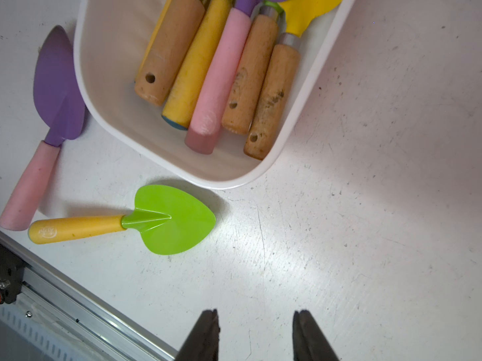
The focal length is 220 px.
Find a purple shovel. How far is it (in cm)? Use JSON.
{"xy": [58, 99], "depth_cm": 24.0}
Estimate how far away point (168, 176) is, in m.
0.232
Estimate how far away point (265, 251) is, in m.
0.221
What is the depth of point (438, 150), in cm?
17.3
